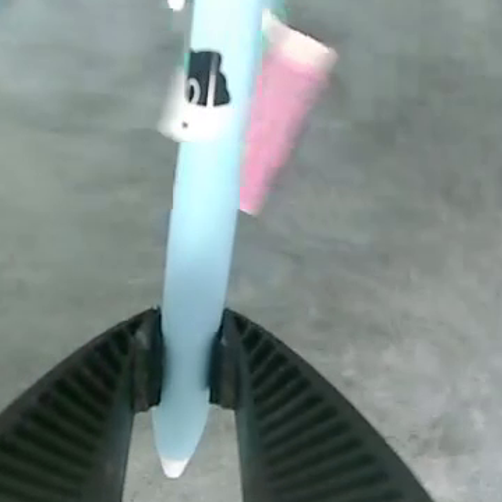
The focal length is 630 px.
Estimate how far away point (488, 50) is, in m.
0.213
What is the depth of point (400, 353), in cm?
25.1
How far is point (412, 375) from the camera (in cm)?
25.5
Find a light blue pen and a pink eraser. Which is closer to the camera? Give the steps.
Light blue pen: at (215, 91), depth ≈ 11.2 cm
Pink eraser: at (296, 64), depth ≈ 19.5 cm
Comparison: 11.2 < 19.5
Answer: light blue pen
